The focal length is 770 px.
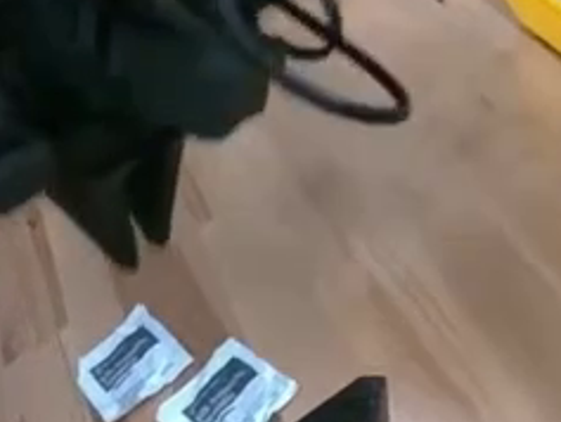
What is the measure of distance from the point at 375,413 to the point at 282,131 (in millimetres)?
409

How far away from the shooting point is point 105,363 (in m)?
0.435

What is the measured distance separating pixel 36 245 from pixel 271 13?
9.00 inches

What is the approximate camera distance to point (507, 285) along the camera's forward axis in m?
0.338

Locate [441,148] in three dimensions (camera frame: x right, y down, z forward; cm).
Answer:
(8.9, -3.5, 41.6)

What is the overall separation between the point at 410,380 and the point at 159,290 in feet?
0.568

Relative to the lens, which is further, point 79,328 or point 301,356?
point 79,328

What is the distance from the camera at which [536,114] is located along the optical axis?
39.7cm

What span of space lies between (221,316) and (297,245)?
0.055m

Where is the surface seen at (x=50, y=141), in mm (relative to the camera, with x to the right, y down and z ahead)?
(-85, -26, 324)

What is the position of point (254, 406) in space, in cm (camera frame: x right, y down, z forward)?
(-1.1, 9.2, 36.4)

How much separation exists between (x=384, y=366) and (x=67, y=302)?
21.9 centimetres

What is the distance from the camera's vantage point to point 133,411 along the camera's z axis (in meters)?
0.402

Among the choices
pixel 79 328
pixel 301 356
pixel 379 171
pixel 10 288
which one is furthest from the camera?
pixel 10 288

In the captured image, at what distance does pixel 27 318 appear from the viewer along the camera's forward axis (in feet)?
1.614

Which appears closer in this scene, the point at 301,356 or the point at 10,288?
the point at 301,356

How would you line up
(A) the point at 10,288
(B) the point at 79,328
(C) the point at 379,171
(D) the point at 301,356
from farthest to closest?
(A) the point at 10,288 > (B) the point at 79,328 > (C) the point at 379,171 > (D) the point at 301,356

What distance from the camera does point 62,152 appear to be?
1.076ft

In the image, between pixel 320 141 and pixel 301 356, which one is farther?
pixel 320 141

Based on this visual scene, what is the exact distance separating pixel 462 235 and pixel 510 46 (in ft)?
0.452

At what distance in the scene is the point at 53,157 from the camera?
0.325m

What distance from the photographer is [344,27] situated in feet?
1.747

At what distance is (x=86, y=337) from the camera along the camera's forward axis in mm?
456
